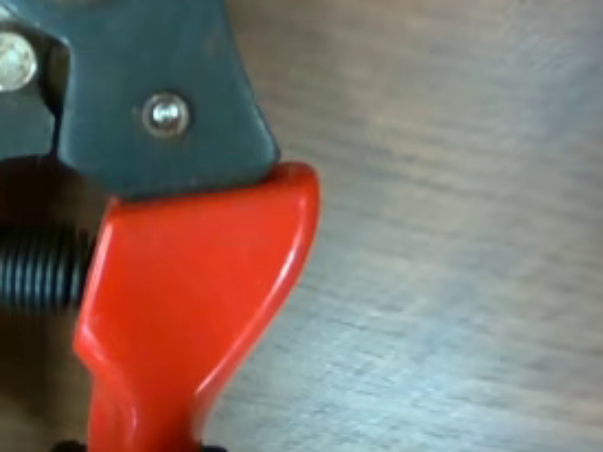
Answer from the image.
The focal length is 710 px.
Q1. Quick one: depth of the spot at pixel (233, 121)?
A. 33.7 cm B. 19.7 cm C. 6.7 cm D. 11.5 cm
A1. C. 6.7 cm

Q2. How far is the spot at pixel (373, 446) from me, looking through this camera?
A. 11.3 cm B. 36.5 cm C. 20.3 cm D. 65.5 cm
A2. A. 11.3 cm

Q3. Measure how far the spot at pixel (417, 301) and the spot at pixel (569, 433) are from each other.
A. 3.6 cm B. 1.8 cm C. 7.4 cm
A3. A. 3.6 cm

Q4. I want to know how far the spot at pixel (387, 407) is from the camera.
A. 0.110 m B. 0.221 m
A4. A. 0.110 m

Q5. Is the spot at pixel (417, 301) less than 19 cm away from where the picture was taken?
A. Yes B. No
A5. A. Yes

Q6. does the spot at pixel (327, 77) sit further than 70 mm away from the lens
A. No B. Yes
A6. B. Yes

